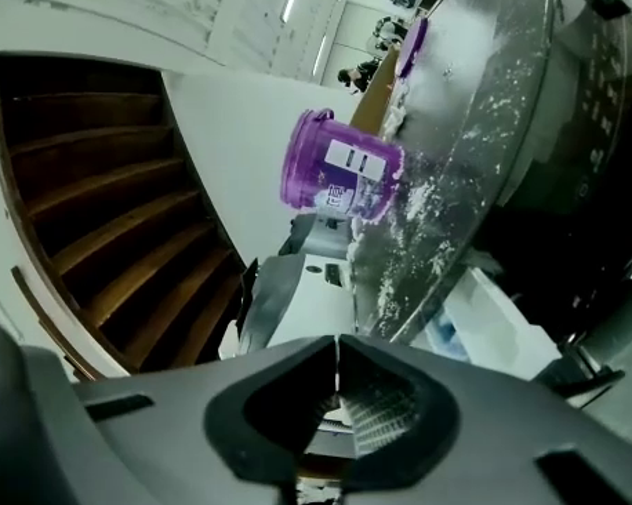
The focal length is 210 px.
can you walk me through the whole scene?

the view is tilted, with a dark gripper at the bottom and a purple tub on a shiny dark counter scattered with white powder. a wooden staircase curves along the left beside white walls. there's also a white container near the counter and some dark items in the background.

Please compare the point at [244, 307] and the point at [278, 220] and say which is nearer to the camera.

The point at [244, 307].

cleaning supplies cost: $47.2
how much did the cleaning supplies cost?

the cleaning supplies cost $47.2.

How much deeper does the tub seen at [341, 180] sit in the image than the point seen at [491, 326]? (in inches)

5.9 inches.

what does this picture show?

a tilted gripper camera view of a purple tub on a messy, powder-covered counter, with wooden stairs off to the side.

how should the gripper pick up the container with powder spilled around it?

gently, keeping it upright

